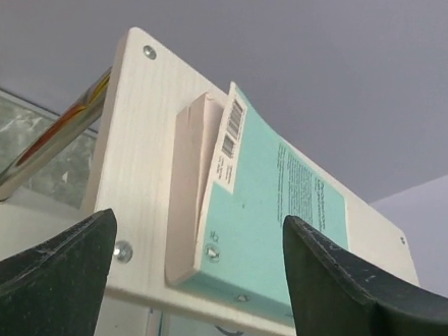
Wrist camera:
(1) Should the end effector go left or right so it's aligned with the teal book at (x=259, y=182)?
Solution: right
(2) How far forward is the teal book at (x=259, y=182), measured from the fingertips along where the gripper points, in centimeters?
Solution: 9.2 cm
